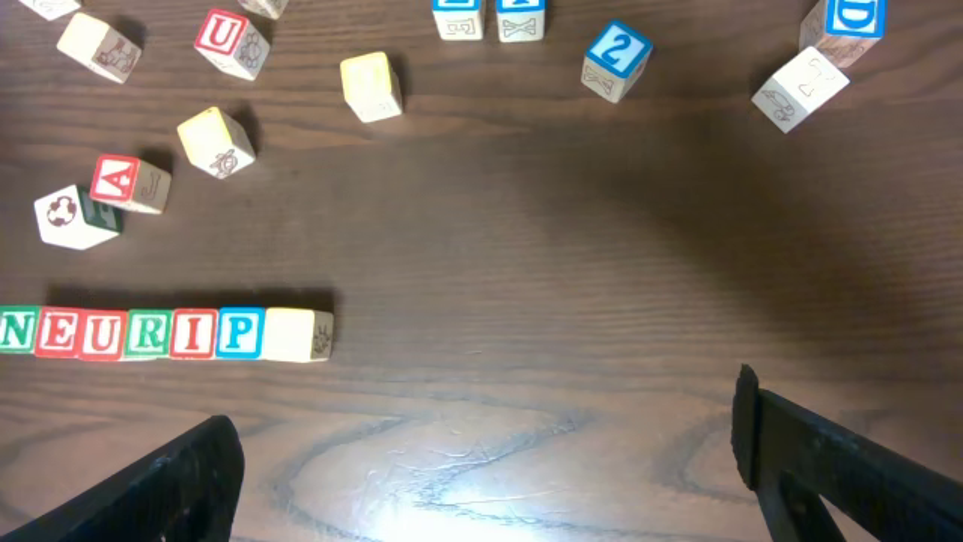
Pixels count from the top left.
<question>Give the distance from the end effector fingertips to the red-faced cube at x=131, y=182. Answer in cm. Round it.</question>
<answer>Around 32 cm to the red-faced cube at x=131, y=182.</answer>
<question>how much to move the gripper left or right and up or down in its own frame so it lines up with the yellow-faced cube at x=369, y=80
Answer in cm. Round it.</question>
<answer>It's 7 cm to the left and 5 cm up.</answer>
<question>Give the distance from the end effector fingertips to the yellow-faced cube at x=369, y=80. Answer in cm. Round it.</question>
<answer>Around 27 cm to the yellow-faced cube at x=369, y=80.</answer>
